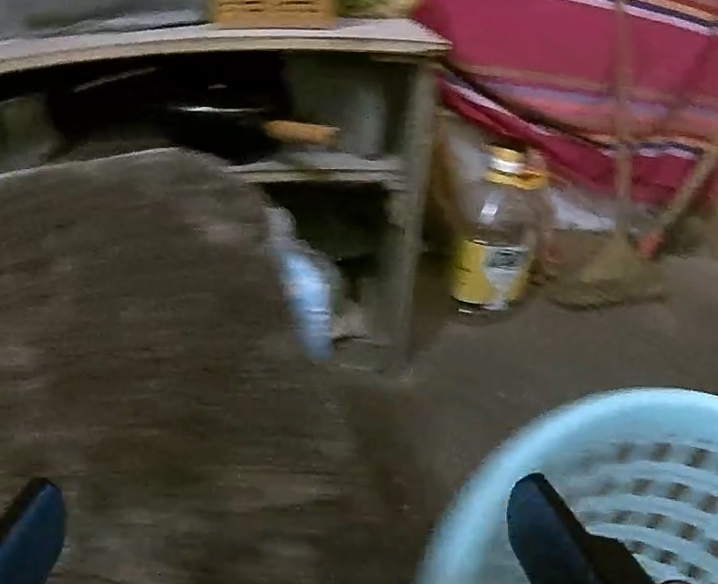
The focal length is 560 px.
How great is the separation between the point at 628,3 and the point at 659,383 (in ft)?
2.60

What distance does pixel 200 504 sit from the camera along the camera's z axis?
6.77 inches

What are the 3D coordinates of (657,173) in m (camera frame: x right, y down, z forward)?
(0.751, -0.298, 1.245)

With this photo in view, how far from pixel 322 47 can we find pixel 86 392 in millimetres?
535

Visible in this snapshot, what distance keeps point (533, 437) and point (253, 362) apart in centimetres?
11.8

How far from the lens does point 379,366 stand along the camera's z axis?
3.155 ft

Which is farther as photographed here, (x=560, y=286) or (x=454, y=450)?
(x=560, y=286)

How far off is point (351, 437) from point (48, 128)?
0.77m

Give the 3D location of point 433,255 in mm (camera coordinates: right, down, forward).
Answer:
(152, -74, 1139)

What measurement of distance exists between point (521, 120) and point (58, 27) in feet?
2.99

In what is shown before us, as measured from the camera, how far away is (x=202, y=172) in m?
0.38

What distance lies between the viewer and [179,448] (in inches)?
7.48

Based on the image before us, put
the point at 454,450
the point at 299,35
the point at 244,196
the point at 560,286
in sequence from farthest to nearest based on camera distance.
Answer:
1. the point at 560,286
2. the point at 454,450
3. the point at 299,35
4. the point at 244,196

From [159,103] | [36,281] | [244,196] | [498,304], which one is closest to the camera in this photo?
[36,281]

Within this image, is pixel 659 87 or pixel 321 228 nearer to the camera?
pixel 321 228

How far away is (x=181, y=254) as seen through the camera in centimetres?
29.1

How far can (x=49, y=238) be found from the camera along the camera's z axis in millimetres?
303

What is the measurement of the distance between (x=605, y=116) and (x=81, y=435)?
124.6cm

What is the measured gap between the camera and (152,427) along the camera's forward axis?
0.20 meters

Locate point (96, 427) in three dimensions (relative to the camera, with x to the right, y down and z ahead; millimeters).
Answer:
(-100, 52, 194)

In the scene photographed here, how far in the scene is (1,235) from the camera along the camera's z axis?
30.4 centimetres

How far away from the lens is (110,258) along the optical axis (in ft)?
0.94

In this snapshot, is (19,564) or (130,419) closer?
(19,564)
